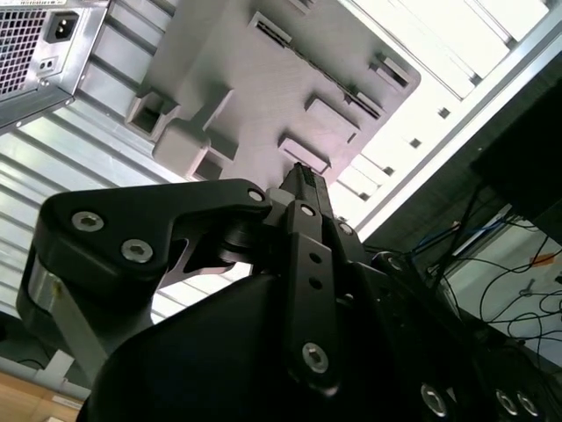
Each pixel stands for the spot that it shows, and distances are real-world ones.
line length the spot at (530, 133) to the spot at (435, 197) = 36.4cm
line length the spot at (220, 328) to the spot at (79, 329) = 2.9cm
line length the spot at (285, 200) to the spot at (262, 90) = 23.0cm
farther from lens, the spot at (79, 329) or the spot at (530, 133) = The spot at (530, 133)
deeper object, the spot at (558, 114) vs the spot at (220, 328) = The spot at (558, 114)
